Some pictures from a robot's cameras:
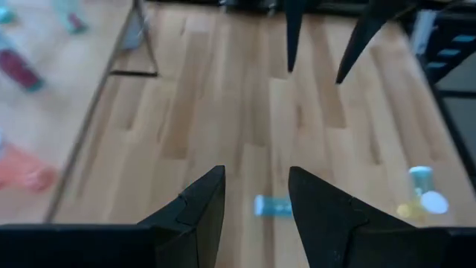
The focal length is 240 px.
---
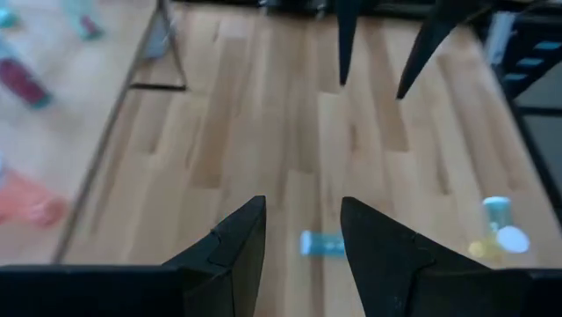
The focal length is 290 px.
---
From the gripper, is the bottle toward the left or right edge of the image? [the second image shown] left
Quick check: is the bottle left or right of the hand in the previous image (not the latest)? left
